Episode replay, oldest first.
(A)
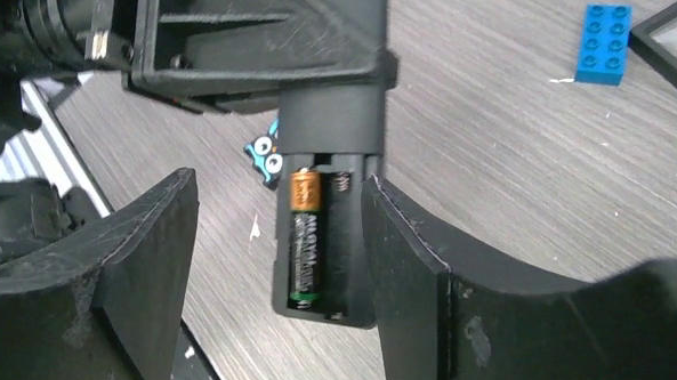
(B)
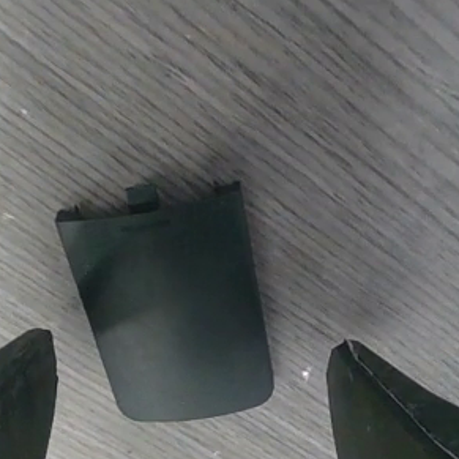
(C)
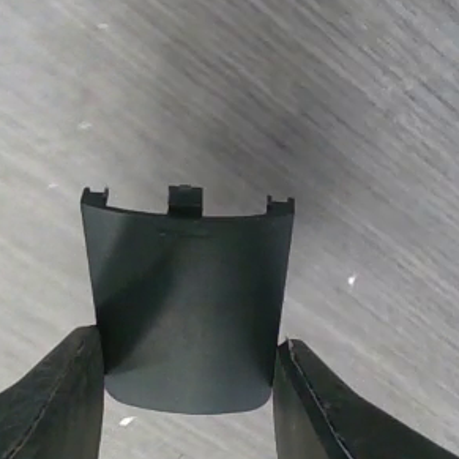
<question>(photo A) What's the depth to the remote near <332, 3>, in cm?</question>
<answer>~17.3 centimetres.</answer>
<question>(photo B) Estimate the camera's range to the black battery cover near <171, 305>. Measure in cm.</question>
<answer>~14.8 centimetres.</answer>
